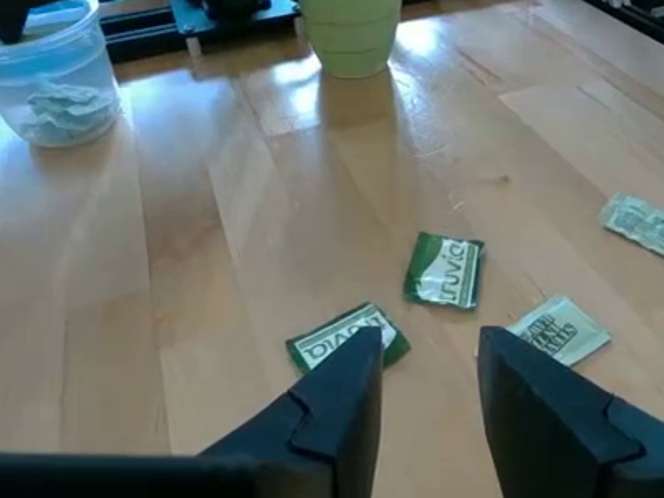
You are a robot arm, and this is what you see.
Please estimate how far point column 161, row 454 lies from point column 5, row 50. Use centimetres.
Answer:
28.8 centimetres
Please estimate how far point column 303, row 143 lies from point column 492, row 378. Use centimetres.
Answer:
33.7 centimetres
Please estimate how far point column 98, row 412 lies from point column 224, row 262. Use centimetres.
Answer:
10.6 centimetres
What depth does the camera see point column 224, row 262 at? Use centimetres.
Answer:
32.3 centimetres
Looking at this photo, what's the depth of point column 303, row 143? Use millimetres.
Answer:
407 millimetres
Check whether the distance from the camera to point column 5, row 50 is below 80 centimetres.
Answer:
Yes
